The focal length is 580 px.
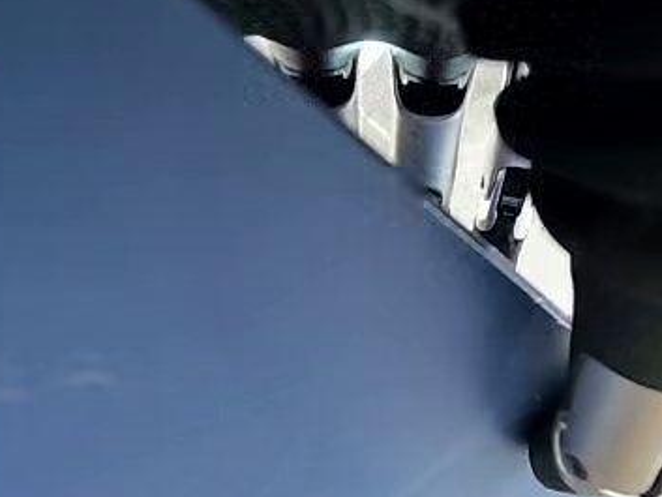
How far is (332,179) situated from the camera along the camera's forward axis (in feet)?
0.248

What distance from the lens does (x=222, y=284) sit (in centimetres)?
6.8

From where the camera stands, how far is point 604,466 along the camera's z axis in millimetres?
99

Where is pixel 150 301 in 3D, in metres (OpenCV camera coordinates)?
(-0.019, 0.006, 0.064)

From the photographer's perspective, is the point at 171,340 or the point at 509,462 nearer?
the point at 171,340

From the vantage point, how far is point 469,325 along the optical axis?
3.78 inches

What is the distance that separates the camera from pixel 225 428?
7.6cm

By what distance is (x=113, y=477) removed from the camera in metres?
0.070

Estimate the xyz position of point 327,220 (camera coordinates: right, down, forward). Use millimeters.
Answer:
(0, -3, 78)

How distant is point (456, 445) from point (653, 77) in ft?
0.232

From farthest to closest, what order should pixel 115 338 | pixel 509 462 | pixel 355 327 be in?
pixel 509 462, pixel 355 327, pixel 115 338

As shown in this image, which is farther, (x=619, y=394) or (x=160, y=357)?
(x=619, y=394)

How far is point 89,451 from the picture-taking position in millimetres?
67

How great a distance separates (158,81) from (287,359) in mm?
35

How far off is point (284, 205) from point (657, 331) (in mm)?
52

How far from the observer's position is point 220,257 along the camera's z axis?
0.067 metres
